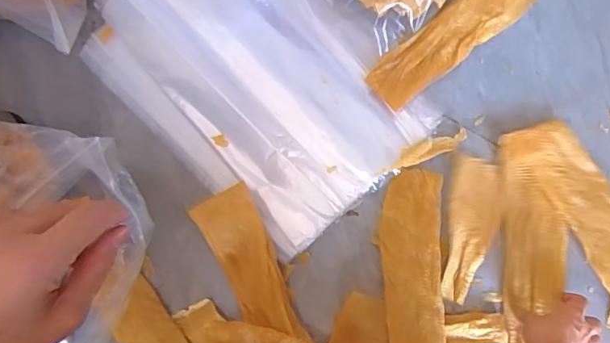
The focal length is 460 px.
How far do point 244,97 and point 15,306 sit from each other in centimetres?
45.2

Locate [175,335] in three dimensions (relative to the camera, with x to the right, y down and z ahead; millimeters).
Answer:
(-170, 219, 637)

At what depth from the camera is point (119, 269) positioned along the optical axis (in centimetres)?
54.6

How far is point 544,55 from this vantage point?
2.068 feet

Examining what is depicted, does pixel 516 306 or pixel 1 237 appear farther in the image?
pixel 516 306

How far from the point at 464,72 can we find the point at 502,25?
8.6 centimetres

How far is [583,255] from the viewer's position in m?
0.577

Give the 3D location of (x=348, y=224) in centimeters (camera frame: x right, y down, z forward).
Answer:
(6.2, 7.4, 63.8)

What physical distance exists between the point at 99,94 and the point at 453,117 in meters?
0.498

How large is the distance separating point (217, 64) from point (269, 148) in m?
0.139

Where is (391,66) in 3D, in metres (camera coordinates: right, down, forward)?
(0.124, -0.147, 0.645)

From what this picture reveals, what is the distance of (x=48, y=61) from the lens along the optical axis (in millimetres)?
715

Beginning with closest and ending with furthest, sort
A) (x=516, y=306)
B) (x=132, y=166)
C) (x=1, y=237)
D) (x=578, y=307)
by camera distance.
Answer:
(x=1, y=237) < (x=578, y=307) < (x=516, y=306) < (x=132, y=166)

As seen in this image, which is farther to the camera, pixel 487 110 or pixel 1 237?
pixel 487 110

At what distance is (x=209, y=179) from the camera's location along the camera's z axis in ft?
2.168

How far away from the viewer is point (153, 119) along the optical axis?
671 mm

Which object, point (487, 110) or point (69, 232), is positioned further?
point (487, 110)

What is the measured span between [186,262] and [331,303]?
0.683 ft

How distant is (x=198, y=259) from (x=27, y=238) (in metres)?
0.427

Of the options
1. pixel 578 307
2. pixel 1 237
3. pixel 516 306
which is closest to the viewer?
pixel 1 237

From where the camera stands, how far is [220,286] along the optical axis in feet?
2.144

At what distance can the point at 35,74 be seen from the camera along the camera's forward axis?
71.8cm

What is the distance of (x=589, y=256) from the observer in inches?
22.65
